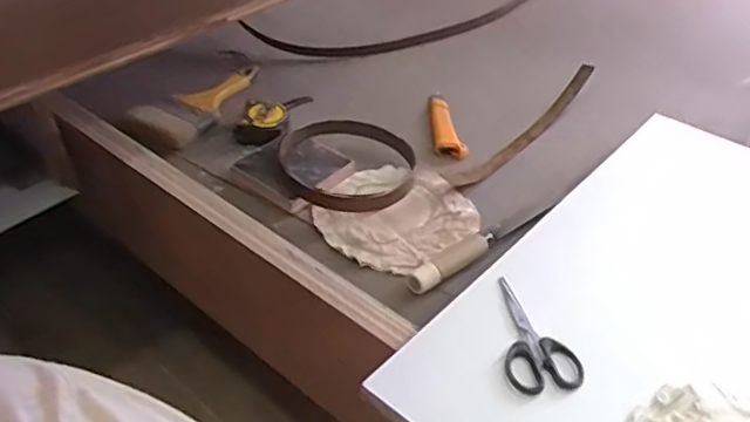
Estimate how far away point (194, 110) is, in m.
0.940
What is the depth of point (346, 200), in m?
0.817
